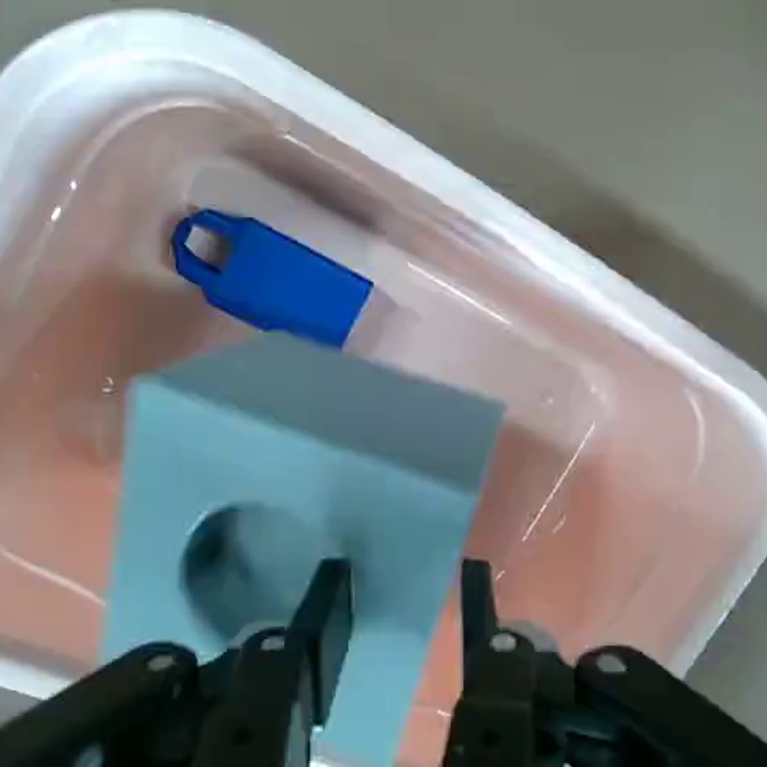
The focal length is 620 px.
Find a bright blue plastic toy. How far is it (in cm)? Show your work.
Pixel: (269, 282)
Endpoints: (175, 230), (354, 326)
Span in the image = sqrt((354 - 175)^2 + (326 - 230)^2) = 203 px
True span: about 10.2 cm
Distance = focal length * true span / span in the image = 620 * 10.2 / 203 = 31.2 cm
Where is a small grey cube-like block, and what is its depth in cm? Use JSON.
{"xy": [301, 512], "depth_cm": 14.9}
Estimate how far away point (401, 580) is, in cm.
15.1
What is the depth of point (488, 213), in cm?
20.7
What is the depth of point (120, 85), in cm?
18.7
